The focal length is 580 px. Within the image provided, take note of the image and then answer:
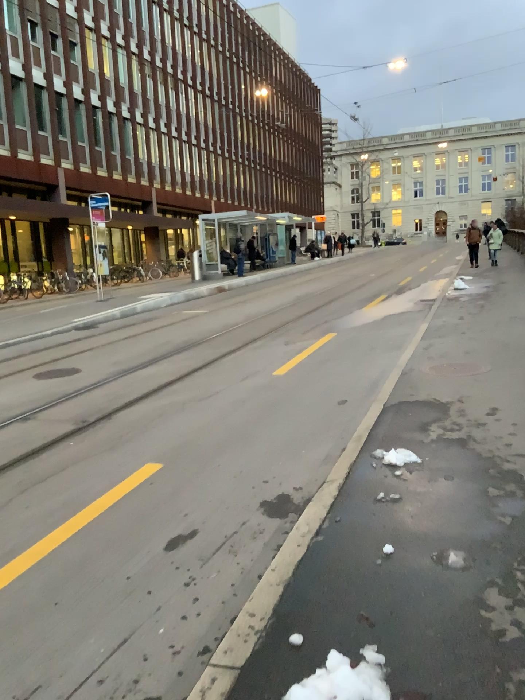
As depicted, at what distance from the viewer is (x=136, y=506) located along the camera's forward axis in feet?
12.4

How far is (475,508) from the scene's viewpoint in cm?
312

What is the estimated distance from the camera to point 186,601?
271 cm

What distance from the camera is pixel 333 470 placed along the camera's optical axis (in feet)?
12.9

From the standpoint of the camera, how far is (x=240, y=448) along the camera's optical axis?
15.4ft

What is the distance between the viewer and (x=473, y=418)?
4.64m

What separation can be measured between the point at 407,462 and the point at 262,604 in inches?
66.1

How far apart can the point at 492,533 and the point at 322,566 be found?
856mm

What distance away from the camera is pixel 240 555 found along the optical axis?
307 cm

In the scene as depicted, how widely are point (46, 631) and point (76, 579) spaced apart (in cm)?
40

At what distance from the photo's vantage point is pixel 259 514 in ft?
11.6

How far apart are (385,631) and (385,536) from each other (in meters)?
0.74

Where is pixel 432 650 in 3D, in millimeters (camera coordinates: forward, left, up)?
(2119, -621, -1121)

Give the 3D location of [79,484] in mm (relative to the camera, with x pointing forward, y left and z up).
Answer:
(4199, 1311, -1021)

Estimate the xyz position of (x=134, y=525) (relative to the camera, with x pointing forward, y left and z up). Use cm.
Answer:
(353, 77, -110)

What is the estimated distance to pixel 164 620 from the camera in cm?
259
